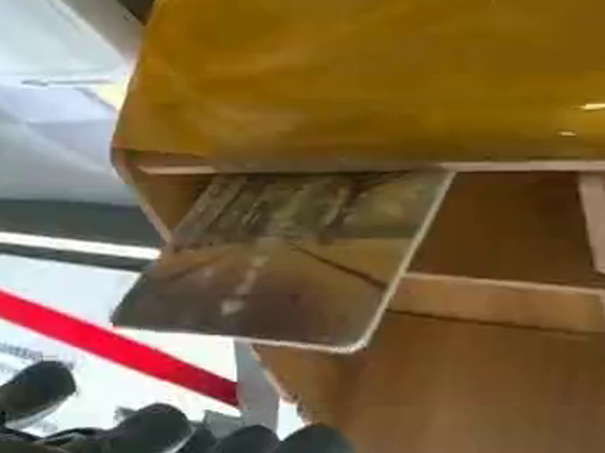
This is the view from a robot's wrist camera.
Taking depth into account, pixel (272, 217) and the card at (284, 257) are 1.3 cm apart.
Pixel (58, 249) appears at a camera distance of 369.8 cm.
The distance between the lens and the card at (284, 257) is 13.1 cm.
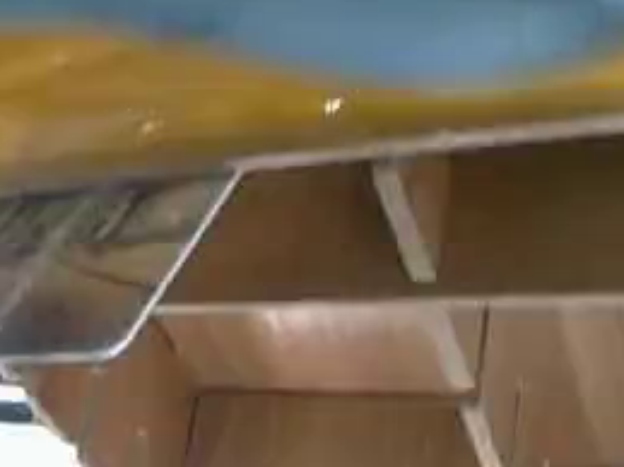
Taking depth into account, the card at (54, 275) and pixel (1, 316) are 1.0 cm apart.
The card at (54, 275) appears at a camera distance of 15.1 cm.
The distance between the lens and pixel (564, 109) is 13.8 cm.
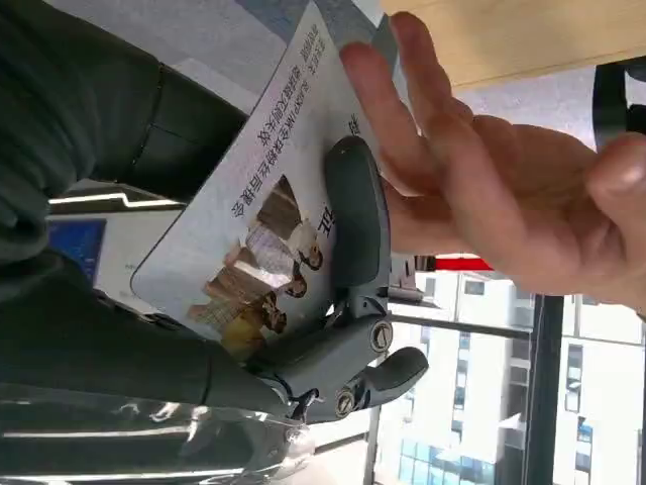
Taking depth into account, pixel (531, 345) and pixel (565, 460) are 78.7 cm apart.
Pixel (138, 215) appears at a camera distance of 470.5 cm.
The distance between the lens and pixel (118, 216) is 488.8 cm.
